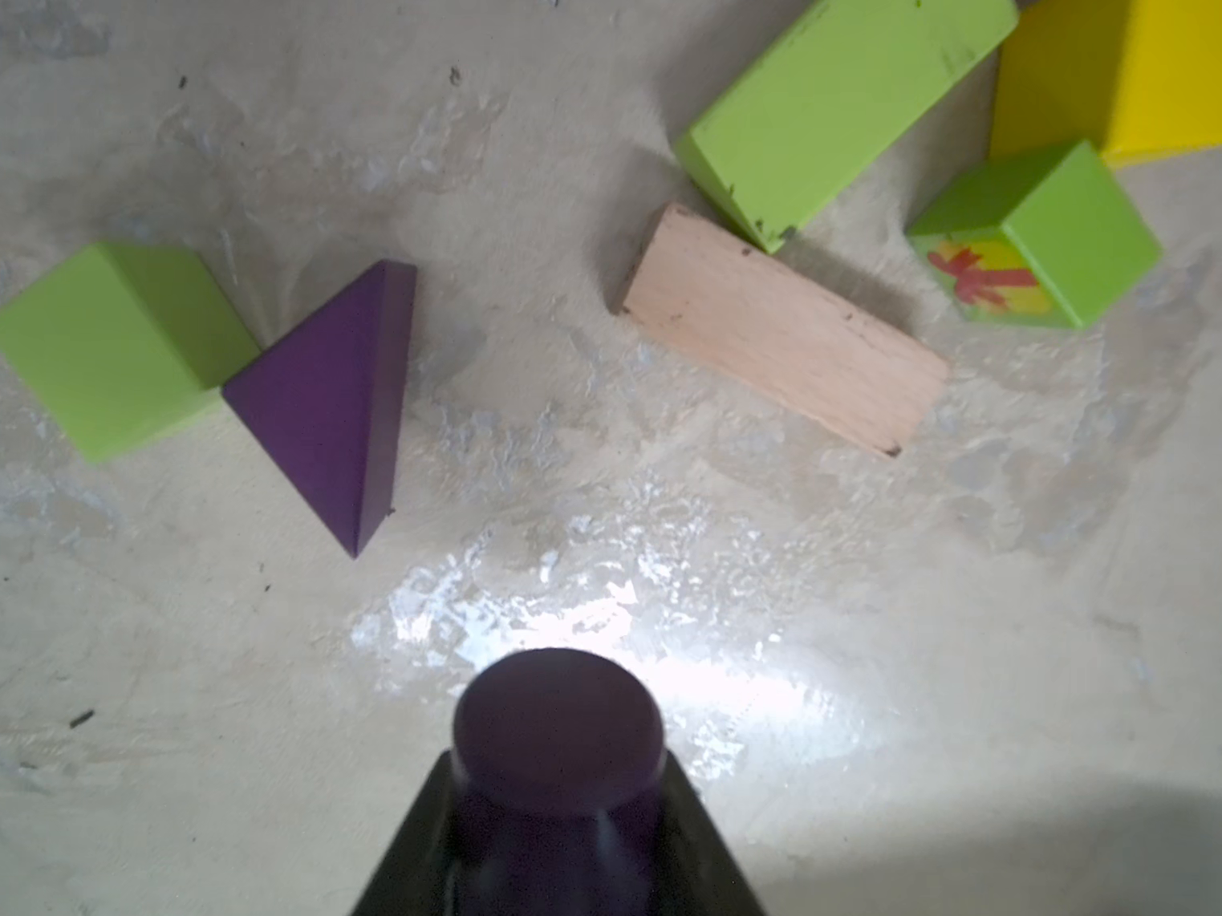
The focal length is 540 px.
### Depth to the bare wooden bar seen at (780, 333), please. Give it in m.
approximately 0.117 metres

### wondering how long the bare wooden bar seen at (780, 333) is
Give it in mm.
approximately 74 millimetres

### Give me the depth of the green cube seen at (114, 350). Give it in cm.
approximately 10.1 centimetres

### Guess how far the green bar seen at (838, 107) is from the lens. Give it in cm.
approximately 10.4 centimetres

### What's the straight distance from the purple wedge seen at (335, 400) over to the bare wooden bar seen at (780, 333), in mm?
approximately 94 millimetres

